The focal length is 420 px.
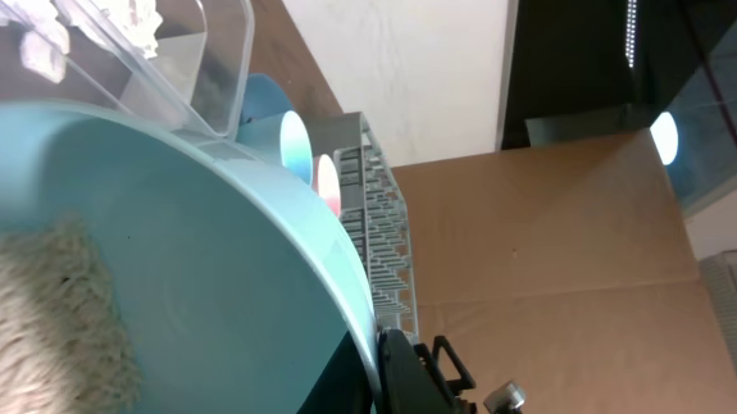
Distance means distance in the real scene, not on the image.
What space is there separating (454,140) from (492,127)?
4.23 inches

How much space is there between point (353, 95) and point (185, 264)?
804 mm

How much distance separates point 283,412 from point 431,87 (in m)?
0.830

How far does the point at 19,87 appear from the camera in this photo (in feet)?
0.729

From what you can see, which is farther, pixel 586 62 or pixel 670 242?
pixel 586 62

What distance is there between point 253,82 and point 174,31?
127 millimetres

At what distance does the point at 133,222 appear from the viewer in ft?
0.426

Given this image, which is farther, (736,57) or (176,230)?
(736,57)

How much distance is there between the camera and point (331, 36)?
2.360 ft

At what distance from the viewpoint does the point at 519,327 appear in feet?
3.453

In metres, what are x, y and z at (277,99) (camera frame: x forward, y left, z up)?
(0.463, 0.102, 0.120)

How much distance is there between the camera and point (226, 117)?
25.3 cm

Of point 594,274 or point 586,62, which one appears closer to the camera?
point 594,274

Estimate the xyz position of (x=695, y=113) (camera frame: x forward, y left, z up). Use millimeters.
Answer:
(2146, -1711, 491)

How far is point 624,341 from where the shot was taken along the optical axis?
0.989m

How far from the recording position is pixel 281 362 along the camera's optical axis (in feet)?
0.459

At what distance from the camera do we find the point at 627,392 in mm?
959

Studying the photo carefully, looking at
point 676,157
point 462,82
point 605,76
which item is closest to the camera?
point 462,82

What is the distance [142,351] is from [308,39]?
2.198 ft

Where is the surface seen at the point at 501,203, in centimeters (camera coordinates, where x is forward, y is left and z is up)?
(115.8, -37.1, 1.1)

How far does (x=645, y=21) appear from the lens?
1.091m

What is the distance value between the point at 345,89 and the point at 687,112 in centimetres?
220.5

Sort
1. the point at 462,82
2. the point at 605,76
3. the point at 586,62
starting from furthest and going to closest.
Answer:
the point at 605,76 > the point at 586,62 > the point at 462,82
